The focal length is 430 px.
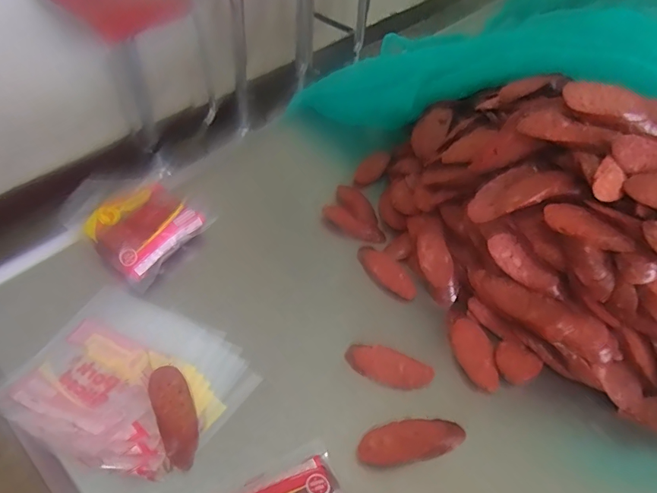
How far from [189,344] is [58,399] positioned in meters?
0.140

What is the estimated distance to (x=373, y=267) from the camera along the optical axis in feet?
1.909

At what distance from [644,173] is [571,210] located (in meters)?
0.066

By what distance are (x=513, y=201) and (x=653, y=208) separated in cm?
11.3

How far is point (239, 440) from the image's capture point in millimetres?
408

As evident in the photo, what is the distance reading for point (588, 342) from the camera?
1.476 ft

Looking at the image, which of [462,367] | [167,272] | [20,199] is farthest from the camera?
[20,199]

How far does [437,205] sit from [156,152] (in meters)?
1.276

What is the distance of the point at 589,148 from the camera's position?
17.86 inches

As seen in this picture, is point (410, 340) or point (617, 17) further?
point (617, 17)

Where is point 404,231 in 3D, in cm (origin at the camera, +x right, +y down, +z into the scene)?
(10.8, -2.1, 63.4)

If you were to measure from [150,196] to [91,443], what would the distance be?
1.046 ft

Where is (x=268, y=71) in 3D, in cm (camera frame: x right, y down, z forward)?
(-33.6, -95.9, 240.8)

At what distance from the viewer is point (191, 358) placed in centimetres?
46.6

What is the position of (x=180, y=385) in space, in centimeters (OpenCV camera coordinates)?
(-15.5, 14.6, 43.2)

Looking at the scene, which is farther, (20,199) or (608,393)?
(20,199)

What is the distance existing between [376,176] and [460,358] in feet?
1.127

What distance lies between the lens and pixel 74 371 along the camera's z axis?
17.01 inches

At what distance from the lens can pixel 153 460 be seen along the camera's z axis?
37.8cm

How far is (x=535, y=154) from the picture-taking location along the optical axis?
19.86 inches

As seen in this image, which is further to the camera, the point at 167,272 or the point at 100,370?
the point at 167,272

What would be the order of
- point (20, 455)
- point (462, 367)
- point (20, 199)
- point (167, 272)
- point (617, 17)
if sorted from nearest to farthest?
point (462, 367) < point (167, 272) < point (617, 17) < point (20, 455) < point (20, 199)

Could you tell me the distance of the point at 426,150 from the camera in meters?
0.672
